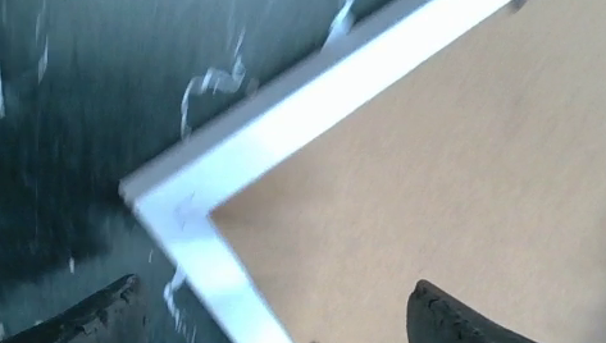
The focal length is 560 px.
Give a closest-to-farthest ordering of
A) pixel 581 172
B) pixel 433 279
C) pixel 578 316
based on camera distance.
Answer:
pixel 433 279 → pixel 581 172 → pixel 578 316

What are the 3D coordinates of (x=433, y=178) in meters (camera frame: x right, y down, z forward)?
(0.048, 0.003, 0.207)

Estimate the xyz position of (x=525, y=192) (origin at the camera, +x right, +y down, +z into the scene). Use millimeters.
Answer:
(95, 9, 238)

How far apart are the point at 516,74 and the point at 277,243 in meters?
0.111

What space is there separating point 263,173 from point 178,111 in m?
0.030

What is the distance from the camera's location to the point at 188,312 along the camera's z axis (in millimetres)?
180

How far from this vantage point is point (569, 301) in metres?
0.288

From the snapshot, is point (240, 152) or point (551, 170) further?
point (551, 170)

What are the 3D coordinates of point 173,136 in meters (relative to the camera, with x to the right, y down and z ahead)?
(-0.037, -0.010, 0.157)

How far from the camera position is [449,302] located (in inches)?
4.74

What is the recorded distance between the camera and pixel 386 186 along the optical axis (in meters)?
0.196

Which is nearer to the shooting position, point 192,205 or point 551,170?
point 192,205

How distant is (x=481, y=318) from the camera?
0.111m

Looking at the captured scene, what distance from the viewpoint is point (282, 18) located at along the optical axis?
0.162 m

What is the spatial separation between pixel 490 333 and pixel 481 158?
0.414 feet

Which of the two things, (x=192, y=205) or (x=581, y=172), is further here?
(x=581, y=172)

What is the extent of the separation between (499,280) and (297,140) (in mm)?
137

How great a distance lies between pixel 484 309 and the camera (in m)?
0.252

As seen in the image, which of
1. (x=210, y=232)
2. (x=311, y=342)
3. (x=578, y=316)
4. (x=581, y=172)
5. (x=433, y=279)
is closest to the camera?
(x=210, y=232)

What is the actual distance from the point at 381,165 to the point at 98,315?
4.41 inches

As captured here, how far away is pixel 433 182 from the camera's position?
20.8 cm

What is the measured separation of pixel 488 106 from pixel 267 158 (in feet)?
0.311

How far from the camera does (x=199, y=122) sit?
0.160m
